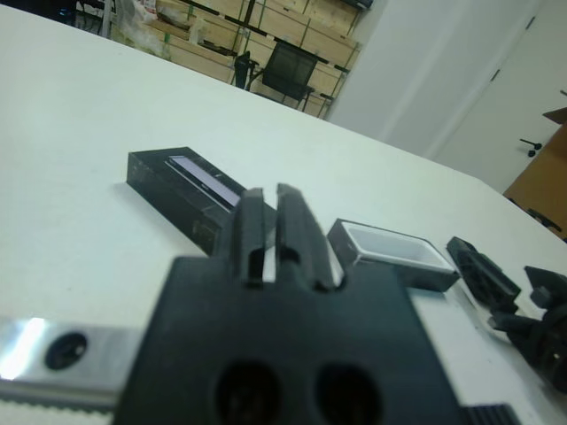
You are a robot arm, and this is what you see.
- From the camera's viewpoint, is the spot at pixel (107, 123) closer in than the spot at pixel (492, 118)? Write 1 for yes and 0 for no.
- 1
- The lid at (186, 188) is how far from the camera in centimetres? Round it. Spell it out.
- eighteen centimetres
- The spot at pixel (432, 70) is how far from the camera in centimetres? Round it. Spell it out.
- two hundred fifty-three centimetres
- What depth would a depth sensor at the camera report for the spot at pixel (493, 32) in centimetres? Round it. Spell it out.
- two hundred thirty-two centimetres
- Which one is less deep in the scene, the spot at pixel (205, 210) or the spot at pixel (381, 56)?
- the spot at pixel (205, 210)
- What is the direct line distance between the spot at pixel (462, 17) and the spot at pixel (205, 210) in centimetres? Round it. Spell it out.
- three hundred thirty-one centimetres
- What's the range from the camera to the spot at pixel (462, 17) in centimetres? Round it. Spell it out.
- two hundred thirty centimetres
